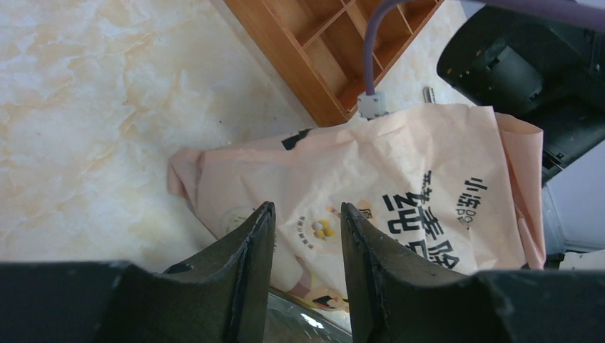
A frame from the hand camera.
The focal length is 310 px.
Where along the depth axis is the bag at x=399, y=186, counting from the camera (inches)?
6.9
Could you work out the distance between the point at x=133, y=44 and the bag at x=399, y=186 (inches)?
9.7
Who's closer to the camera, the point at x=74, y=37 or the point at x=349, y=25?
point at x=74, y=37
